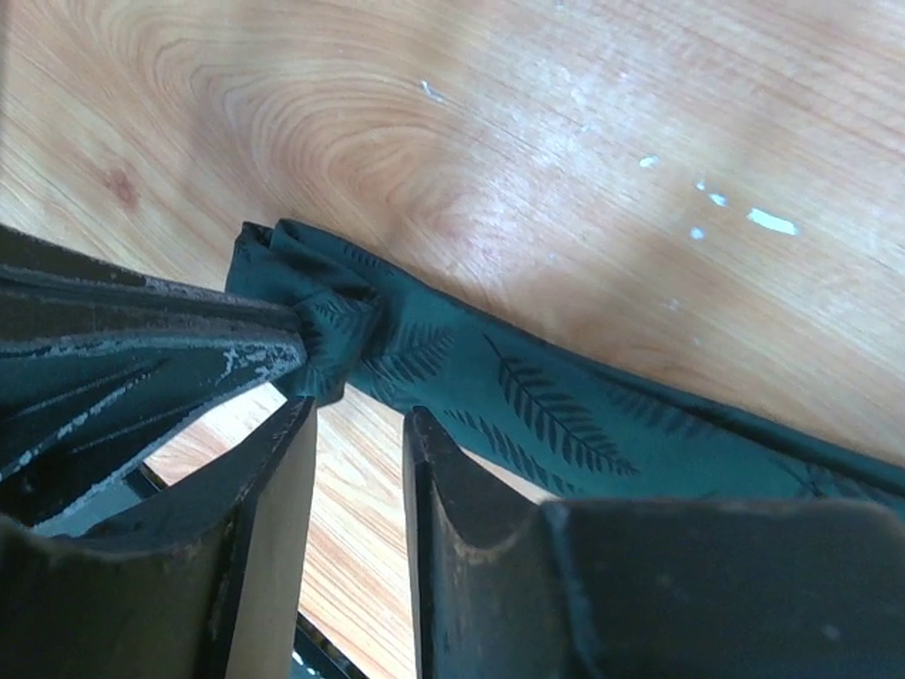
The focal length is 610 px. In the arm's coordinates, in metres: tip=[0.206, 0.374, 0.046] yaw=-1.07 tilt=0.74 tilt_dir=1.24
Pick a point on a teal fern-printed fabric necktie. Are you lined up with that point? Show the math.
Teal fern-printed fabric necktie: at (598, 433)
Where the gripper would land, going straight down: (402, 379)
Gap right in the image ≈ 0.052 m
Gap up in the image ≈ -0.001 m
Image right, in the arm's axes = (cos(yaw), sin(yaw)) = (cos(-1.07), sin(-1.07)) = (0.480, -0.877)
Image up, in the arm's axes = (-sin(yaw), cos(yaw)) = (0.877, 0.480)
Move = gap right · image right + gap up · image up = 0.052 · (0.480, -0.877) + (-0.001) · (0.877, 0.480) = (0.024, -0.046) m
Goal = tip + move = (0.206, 0.374) + (0.024, -0.046) = (0.230, 0.328) m
Length of the move = √(0.024² + (-0.046)²) = 0.052 m
Lined up (within 0.02 m)? 0.052 ≥ 0.02, so no
